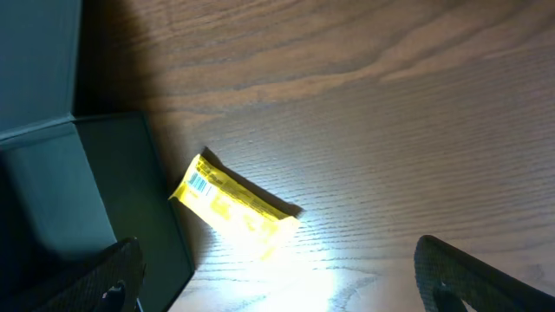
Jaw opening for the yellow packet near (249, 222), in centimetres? Something like 5.0 centimetres.
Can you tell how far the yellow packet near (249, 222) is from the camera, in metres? Estimated at 0.262 metres.
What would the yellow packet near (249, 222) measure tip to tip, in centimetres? About 11.3 centimetres.
